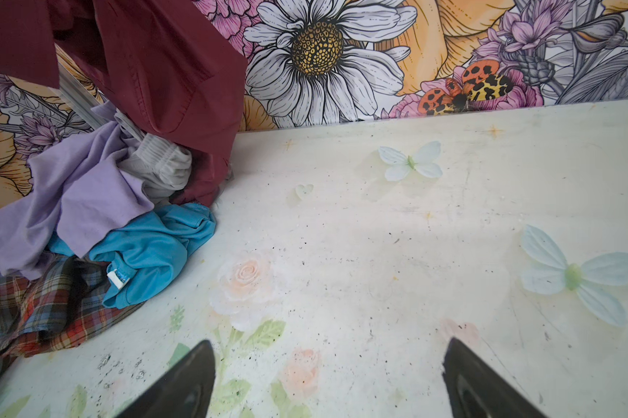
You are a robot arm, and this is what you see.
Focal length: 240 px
Input: Give the two-axis move, ignoring depth, that centers the gripper on the maroon fabric at <134, 33>.
Output: left: 20.7 cm, then up: 13.3 cm
Input: If I'm looking through this camera, how far away is the pale grey garment at <158, 162>?
Output: 37.0 cm
Input: How far across, left or right, is the pale grey garment at <158, 162> from the jaws?
Output: left: 25.6 cm
Input: So is the lilac garment at <86, 198> left of the fingers, or right of them?
Output: left
Input: find the forward offset of the maroon fabric at <134, 33> from the fingertips along the approach axis
Output: 25.8 cm
Input: In the approach direction, what's the distance between the fingertips and the lilac garment at <86, 198>?
Output: 25.5 cm
